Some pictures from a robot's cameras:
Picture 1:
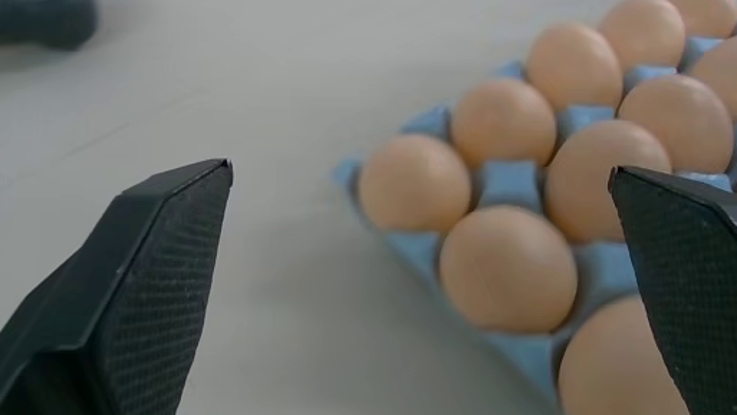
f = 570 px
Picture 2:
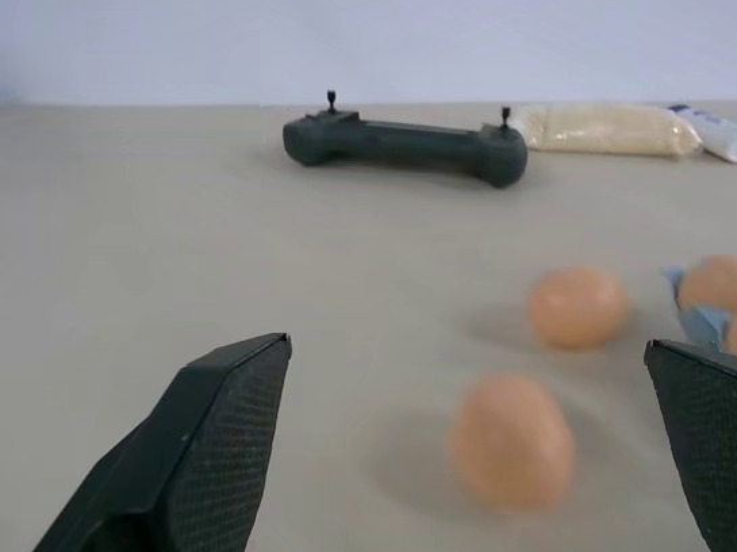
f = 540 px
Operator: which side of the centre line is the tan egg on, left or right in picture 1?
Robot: Right.
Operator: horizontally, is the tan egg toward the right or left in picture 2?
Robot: Right.
